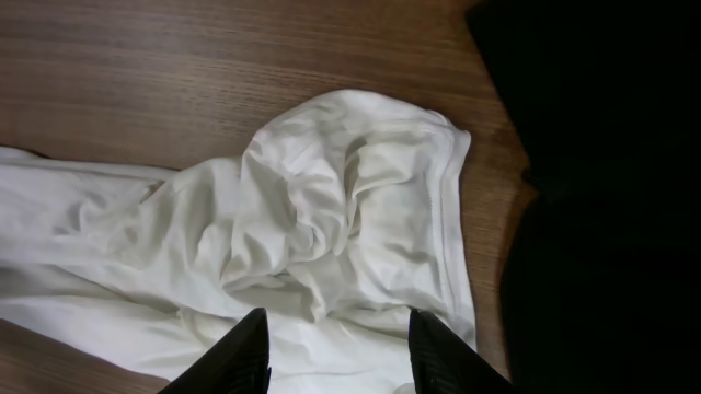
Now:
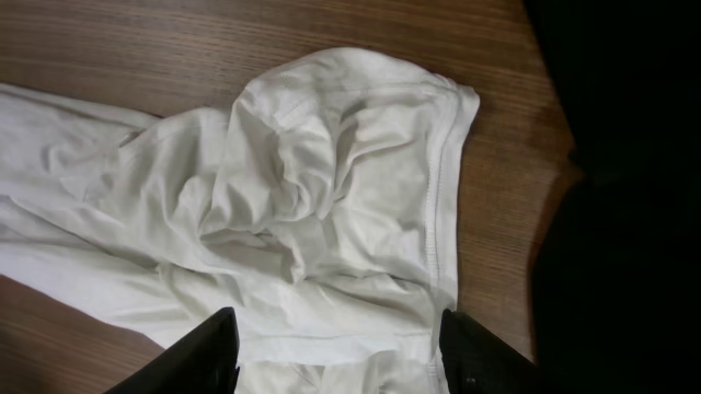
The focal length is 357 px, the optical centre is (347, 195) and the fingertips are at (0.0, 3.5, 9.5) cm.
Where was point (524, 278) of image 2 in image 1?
[493, 293]
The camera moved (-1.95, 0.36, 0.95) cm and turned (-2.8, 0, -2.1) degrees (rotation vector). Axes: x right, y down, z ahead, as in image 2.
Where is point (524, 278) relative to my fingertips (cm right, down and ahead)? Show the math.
Match in image 1: (493, 293)
Lens distortion: small
With the camera's turn undone = (493, 293) rotated by (2.8, 0, 2.1) degrees = (488, 280)
Disparity in x = 488 − 524 = -36 px
Pixels from centre = 488 − 347 = 141 px
Depth = (focal length × move right − pixels from centre × move ahead) ÷ disparity = (357 × (-1.95) − 141 × 0.95) ÷ (-36) = (-696.15 − 133.95) ÷ (-36) = -830.1 ÷ (-36) = 23.1 cm
Right of the camera = (x − centre x) × depth ÷ focal length = (524 − 347) × 23.1 ÷ 357 = 11.5 cm
Down from the camera = (y − centre y) × depth ÷ focal length = (278 − 195) × 23.1 ÷ 357 = 5.4 cm
From the fingertips = (right, down, depth) − fingertips = (11.5, 5.4, 23.1) − (0.0, 3.5, 9.5) = (11.5, 1.9, 13.6) cm
Would closing now pinch that exact spot? no
